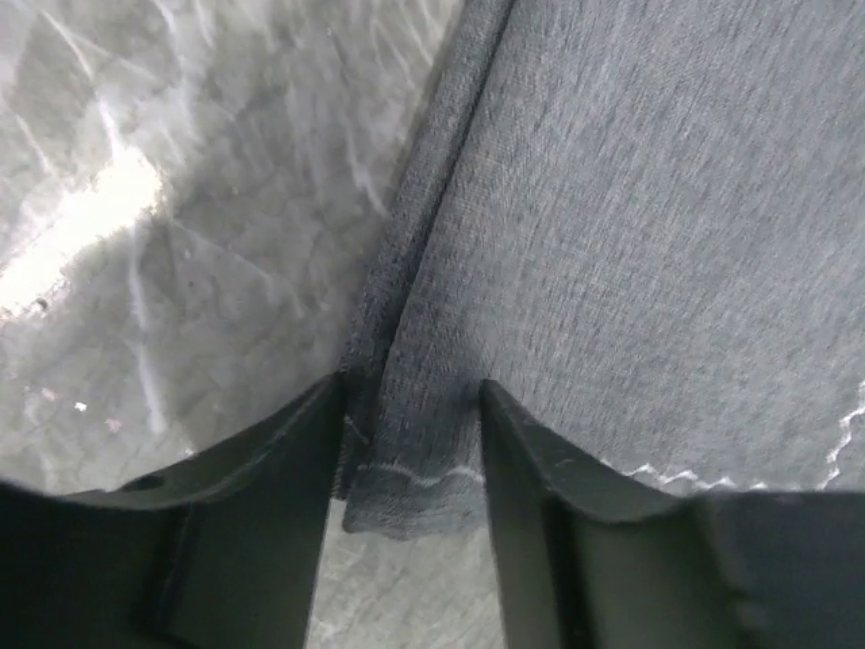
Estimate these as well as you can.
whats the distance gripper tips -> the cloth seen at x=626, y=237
0.087 metres.
